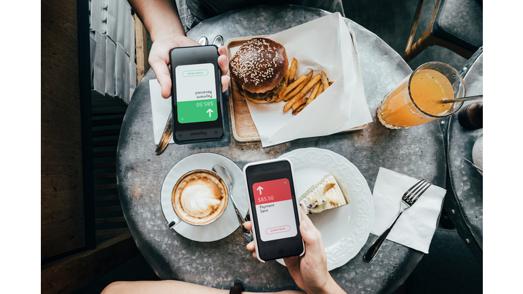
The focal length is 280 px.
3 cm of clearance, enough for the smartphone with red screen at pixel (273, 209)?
no
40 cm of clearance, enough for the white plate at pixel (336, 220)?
yes
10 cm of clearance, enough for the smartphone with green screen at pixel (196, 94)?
yes
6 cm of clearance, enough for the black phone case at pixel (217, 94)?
no
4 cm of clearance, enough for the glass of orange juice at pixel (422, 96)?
no
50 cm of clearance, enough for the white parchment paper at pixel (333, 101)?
yes
